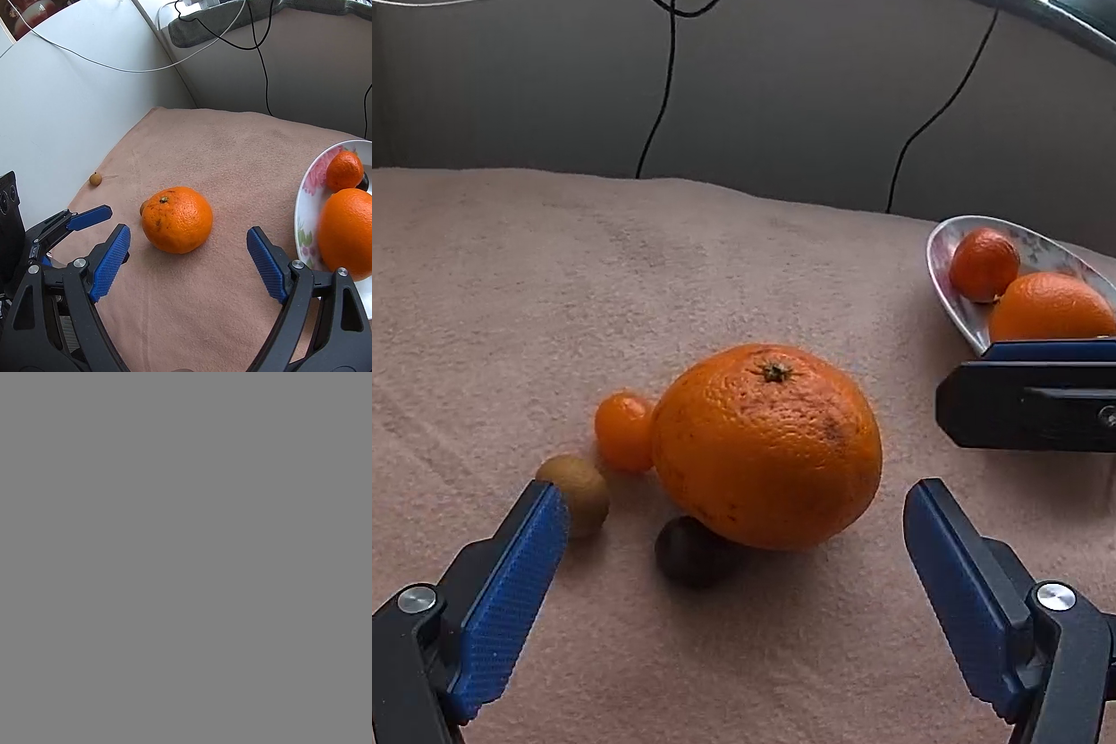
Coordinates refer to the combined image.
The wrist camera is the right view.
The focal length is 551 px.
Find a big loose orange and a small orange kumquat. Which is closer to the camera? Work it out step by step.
Big loose orange: pixel (767, 445), depth ≈ 14.6 cm
Small orange kumquat: pixel (624, 432), depth ≈ 18.5 cm
Comparison: 14.6 < 18.5
Answer: big loose orange
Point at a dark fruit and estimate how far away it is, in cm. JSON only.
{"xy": [694, 553], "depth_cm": 16.3}
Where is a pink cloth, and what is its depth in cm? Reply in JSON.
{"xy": [408, 320], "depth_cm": 21.2}
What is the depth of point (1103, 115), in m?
0.49
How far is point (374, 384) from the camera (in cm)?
18.6
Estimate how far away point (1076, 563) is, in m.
0.20
